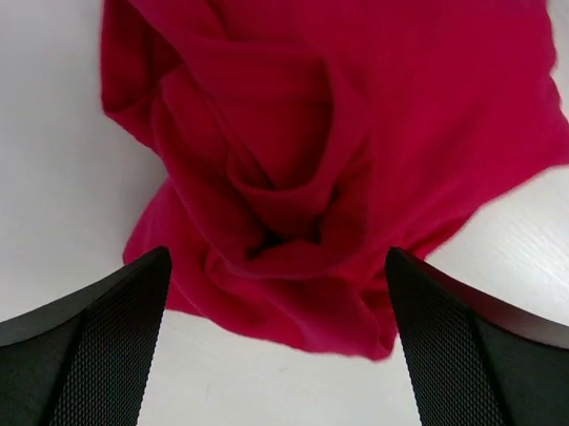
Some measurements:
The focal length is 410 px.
How far laterally do the gripper fingers have to travel to be aligned with the red cloth at 332,103?
A: 20 mm to the right
B: 20 mm to the left
A
Depth of the red cloth at 332,103 from the viewer?
A: 144 mm
B: 16 mm
C: 69 mm
D: 33 mm
A
